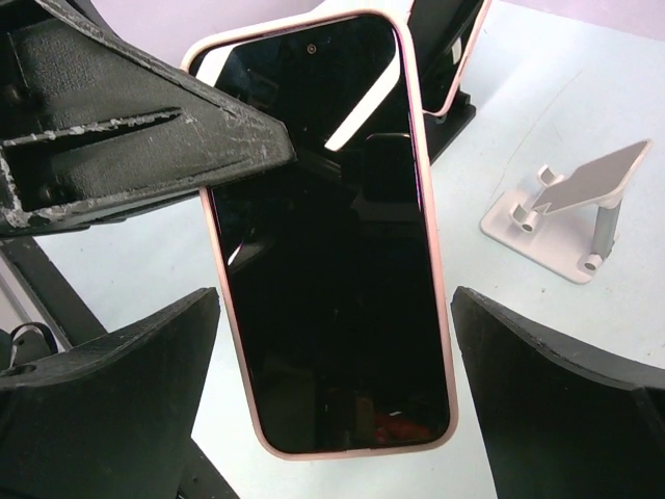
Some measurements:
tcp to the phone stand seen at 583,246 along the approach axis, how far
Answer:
~16.2 centimetres
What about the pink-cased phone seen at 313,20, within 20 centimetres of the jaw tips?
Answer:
Yes
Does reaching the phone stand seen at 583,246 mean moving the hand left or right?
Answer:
Right
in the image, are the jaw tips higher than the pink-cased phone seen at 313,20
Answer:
No
